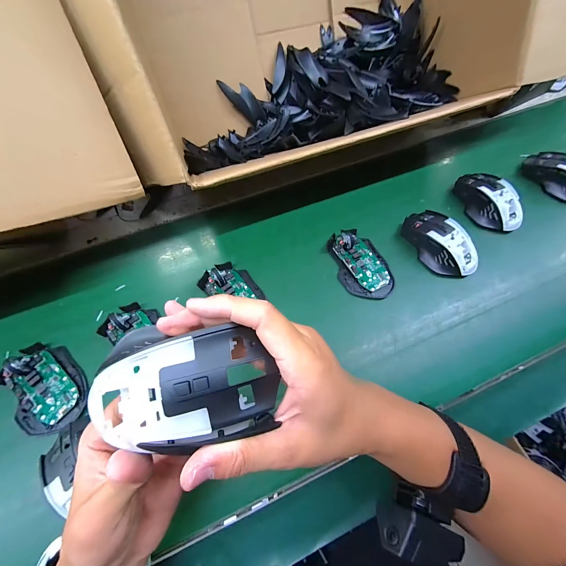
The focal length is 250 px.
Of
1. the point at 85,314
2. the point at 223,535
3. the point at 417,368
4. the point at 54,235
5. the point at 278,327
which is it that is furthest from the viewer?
the point at 54,235

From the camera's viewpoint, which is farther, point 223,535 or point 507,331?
point 507,331

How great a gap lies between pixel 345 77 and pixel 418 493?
0.562 m

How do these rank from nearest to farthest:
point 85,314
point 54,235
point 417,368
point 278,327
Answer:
point 278,327
point 417,368
point 85,314
point 54,235

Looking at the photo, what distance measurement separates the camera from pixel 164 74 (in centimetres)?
39.6

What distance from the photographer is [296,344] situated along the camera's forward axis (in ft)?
0.475

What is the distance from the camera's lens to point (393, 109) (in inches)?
16.05

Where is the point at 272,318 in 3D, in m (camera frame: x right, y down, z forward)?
(-0.006, 0.021, 0.146)

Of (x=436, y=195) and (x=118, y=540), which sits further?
(x=436, y=195)

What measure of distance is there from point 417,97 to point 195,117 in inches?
15.65

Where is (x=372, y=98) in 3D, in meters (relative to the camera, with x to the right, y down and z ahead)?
(0.152, -0.312, 0.428)

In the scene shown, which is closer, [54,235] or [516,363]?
[516,363]

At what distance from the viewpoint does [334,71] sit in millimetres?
432

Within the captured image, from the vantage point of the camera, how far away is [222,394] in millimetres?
140

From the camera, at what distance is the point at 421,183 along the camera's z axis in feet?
1.512

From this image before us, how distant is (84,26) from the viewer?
0.862ft

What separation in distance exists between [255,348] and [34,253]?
0.449 metres

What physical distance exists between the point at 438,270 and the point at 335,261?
148 mm

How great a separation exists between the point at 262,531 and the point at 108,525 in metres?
0.164

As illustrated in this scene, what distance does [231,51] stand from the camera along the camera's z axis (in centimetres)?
41.9

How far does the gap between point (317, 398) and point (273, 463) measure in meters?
0.044

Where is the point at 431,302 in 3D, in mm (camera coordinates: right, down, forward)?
(206, 27, 353)

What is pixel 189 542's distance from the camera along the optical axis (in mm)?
243
